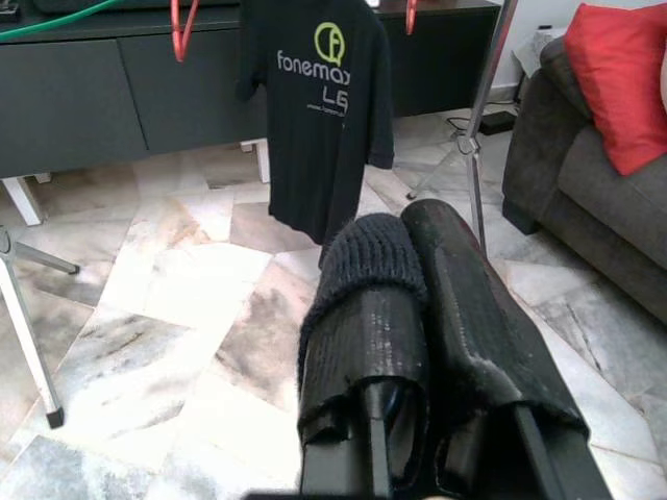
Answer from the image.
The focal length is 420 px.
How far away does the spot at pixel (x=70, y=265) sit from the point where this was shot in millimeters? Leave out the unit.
1130
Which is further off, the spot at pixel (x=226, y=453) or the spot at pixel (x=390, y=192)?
spot at pixel (x=390, y=192)
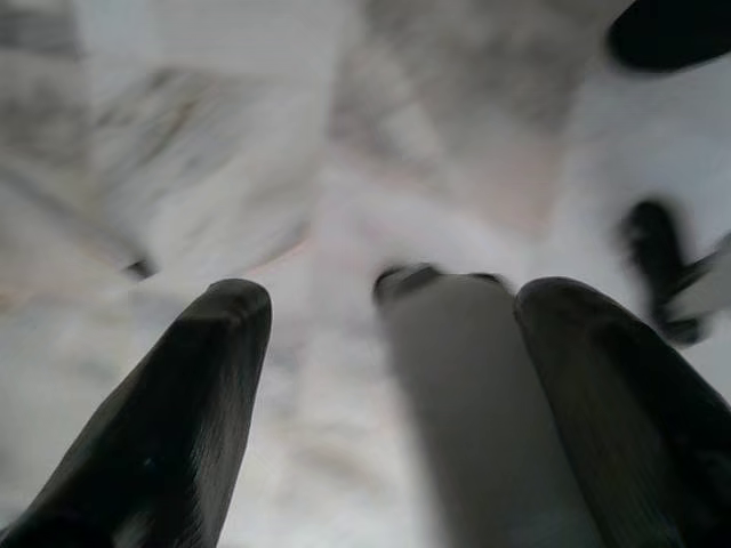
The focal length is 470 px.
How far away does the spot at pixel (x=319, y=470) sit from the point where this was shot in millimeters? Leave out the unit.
653
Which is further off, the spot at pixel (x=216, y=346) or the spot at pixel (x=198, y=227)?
spot at pixel (x=198, y=227)
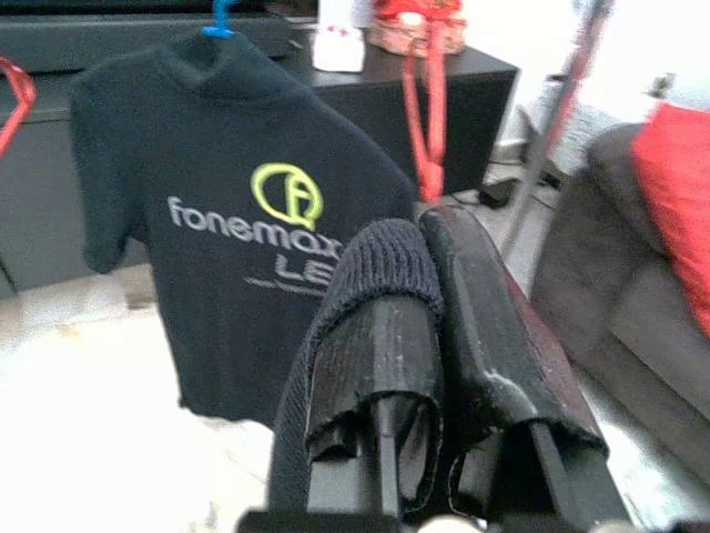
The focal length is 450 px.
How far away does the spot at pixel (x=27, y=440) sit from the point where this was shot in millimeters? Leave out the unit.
869
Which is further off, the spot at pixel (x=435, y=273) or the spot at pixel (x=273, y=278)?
spot at pixel (x=273, y=278)
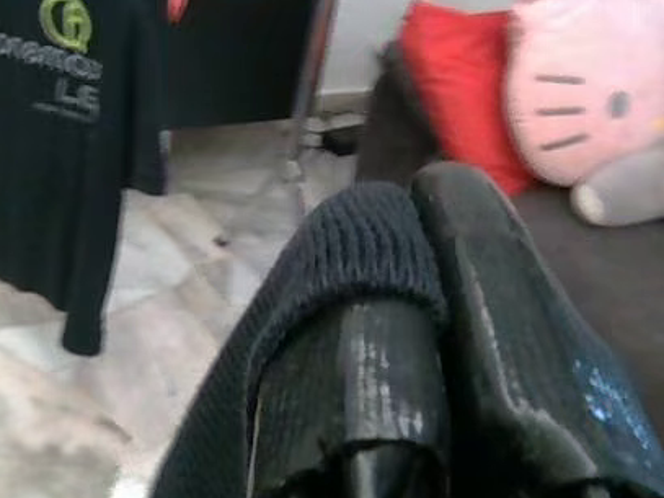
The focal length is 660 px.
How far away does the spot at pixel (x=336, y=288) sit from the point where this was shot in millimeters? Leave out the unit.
63
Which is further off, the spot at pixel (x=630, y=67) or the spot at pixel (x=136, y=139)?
spot at pixel (x=630, y=67)
